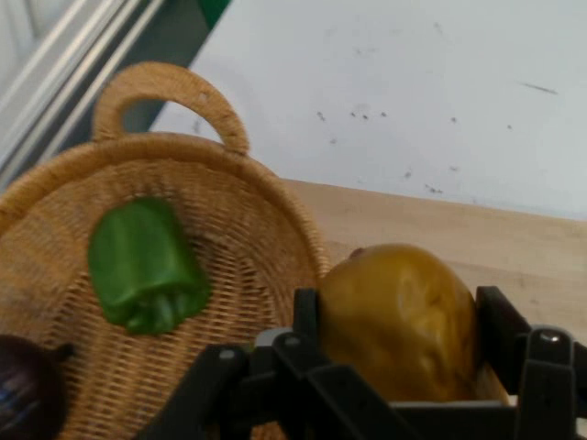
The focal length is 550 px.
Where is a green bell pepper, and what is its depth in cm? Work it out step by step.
Position in the image: (145, 265)
Edges: (113, 208), (172, 330)
Span in the image = sqrt((172 - 113)^2 + (330 - 208)^2) = 136 px
Actual span: about 9.1 cm
Depth = focal length * actual span / span in the image = 550 * 9.1 / 136 = 36.8 cm
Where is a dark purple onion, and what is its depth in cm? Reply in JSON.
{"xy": [23, 399], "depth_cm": 32.7}
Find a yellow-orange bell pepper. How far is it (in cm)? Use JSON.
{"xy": [399, 321], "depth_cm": 15.6}
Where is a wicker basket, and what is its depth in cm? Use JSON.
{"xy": [249, 197], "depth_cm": 38.6}
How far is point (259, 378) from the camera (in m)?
0.130
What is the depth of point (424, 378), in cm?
15.0
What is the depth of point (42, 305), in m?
0.416
